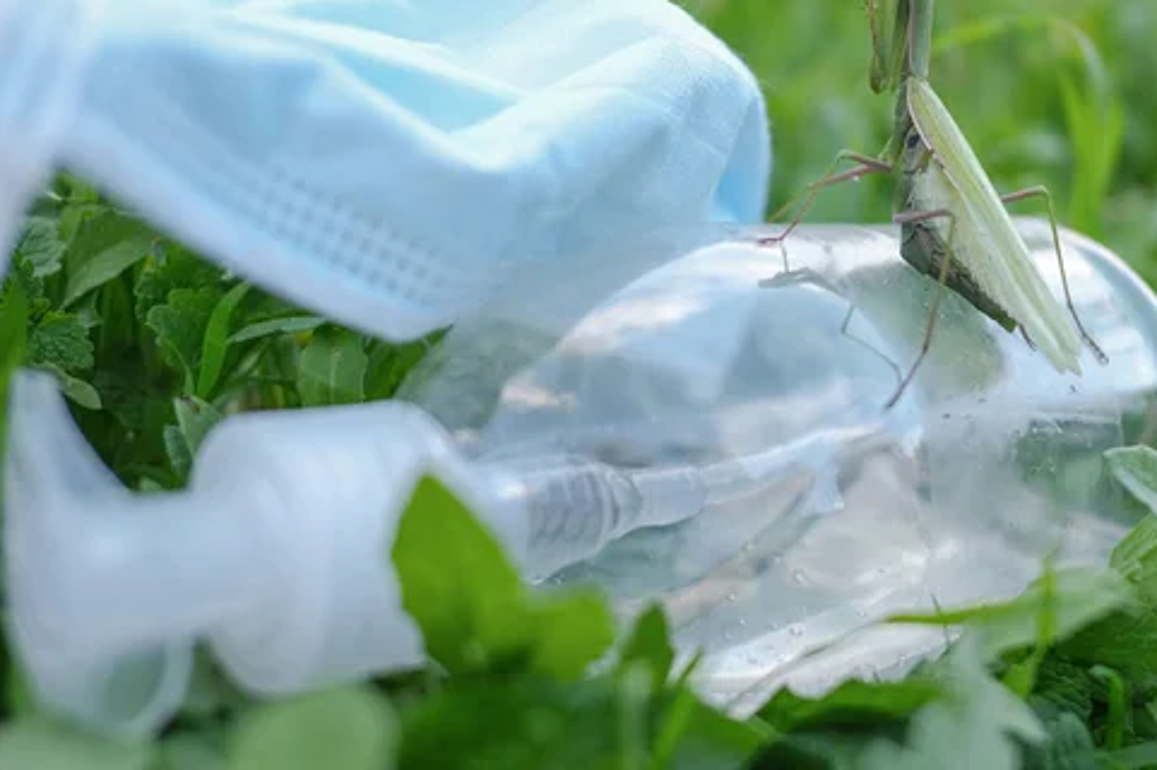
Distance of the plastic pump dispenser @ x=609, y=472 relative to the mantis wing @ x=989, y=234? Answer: 67mm
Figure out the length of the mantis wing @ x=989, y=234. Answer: 44mm
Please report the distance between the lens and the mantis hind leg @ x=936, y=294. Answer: 303mm
